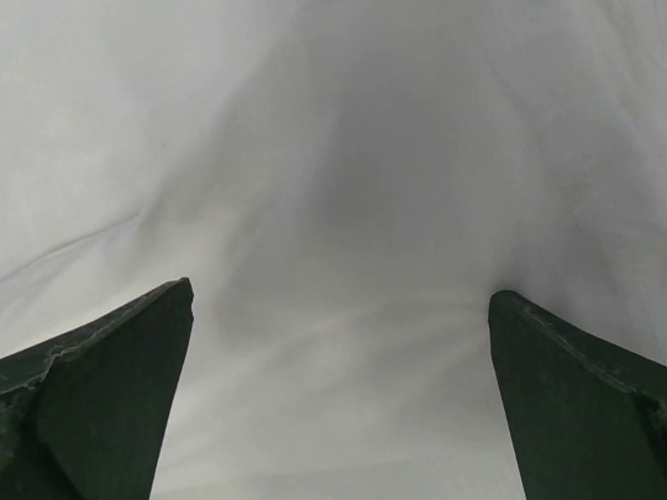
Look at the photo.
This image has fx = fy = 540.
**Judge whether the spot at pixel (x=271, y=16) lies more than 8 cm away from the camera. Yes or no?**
Yes

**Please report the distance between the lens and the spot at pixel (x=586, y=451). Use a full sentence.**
The spot at pixel (x=586, y=451) is at a depth of 8.9 cm.

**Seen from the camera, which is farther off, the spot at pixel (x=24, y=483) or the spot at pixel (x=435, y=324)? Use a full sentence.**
Checking the spot at pixel (x=24, y=483) against the spot at pixel (x=435, y=324), the farther from the camera turns out to be the spot at pixel (x=435, y=324).

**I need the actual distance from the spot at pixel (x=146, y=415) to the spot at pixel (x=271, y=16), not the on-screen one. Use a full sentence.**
The spot at pixel (x=271, y=16) lies at a distance from the spot at pixel (x=146, y=415) of about 11.0 cm.

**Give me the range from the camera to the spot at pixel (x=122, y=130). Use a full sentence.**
The z-distance from the camera to the spot at pixel (x=122, y=130) is 18.2 cm.

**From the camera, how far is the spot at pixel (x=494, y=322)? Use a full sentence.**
The spot at pixel (x=494, y=322) is at a depth of 14.4 cm.

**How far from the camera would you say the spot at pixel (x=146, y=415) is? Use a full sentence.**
From the viewpoint of this photo, the spot at pixel (x=146, y=415) is 11.9 cm away.

